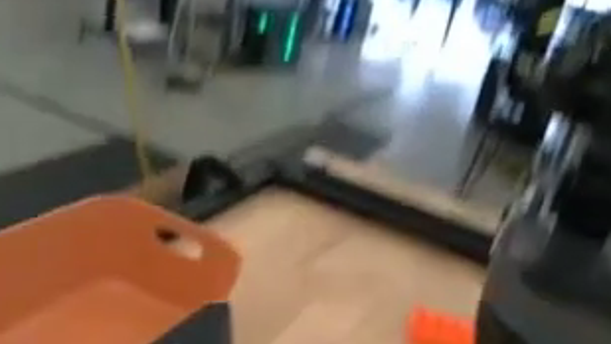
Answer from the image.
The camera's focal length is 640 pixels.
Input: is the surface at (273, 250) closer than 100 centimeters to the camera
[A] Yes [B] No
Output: A
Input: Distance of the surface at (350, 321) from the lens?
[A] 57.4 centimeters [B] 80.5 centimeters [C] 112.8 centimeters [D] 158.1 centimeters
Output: A
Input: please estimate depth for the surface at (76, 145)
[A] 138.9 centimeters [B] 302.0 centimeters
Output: B
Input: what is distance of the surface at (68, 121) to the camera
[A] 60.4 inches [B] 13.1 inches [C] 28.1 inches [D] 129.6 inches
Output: D
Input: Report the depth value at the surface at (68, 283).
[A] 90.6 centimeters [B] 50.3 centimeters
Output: B
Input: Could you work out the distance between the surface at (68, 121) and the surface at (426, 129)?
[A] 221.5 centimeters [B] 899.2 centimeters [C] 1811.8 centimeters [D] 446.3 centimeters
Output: A
